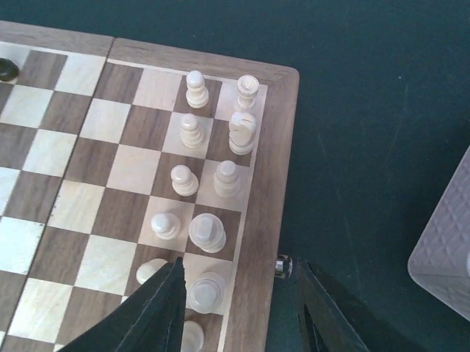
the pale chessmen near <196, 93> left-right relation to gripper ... Left
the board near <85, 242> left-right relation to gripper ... Left
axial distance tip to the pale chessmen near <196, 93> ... 12.3 cm
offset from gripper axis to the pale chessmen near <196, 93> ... Left: 2.9 cm, up: 3.8 cm
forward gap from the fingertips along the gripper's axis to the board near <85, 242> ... 6.6 cm
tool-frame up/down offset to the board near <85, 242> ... Down: 4.0 cm
